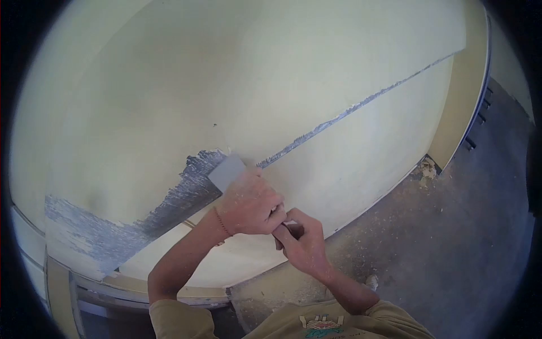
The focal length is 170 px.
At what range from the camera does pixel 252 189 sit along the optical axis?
0.25 m

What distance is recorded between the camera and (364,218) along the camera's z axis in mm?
1299

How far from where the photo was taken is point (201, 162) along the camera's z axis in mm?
264

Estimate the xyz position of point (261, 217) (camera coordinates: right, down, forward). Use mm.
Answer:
(-20, 64, 241)

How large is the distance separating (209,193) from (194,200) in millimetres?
36

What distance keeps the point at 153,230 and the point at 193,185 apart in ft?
0.62

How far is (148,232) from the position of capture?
320mm

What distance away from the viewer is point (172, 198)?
0.940ft

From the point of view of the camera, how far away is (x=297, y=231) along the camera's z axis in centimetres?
28.2

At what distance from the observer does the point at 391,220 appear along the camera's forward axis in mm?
1187

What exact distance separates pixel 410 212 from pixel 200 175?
154.1 centimetres

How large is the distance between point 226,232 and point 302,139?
0.695ft

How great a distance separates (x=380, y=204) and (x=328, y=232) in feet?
1.77

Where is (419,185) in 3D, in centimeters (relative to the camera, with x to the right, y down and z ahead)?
(131.0, 12.1, 117.6)

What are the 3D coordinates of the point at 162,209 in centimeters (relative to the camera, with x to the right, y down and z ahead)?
(-22.8, 7.5, 29.4)

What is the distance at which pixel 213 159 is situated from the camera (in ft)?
0.89

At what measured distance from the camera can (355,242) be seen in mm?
1241
